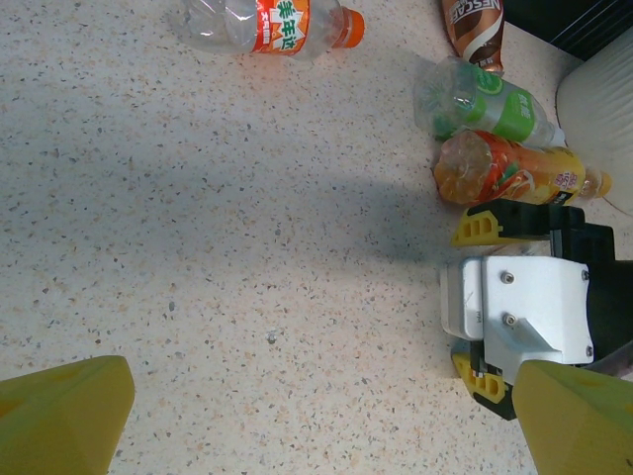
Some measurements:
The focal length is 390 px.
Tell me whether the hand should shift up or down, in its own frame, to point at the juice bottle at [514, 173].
down
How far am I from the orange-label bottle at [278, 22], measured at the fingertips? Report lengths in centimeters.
25.7 centimeters
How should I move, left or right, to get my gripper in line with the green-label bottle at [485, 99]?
right
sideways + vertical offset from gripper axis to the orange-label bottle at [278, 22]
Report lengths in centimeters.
left 3.3 centimeters, then up 8.5 centimeters
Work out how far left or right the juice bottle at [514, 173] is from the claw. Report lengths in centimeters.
right 15.4 centimeters
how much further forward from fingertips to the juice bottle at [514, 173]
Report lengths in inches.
9.2 inches
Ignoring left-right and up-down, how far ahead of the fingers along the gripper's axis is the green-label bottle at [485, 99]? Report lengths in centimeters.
28.3 centimeters
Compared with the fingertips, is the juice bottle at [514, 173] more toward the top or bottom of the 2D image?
top
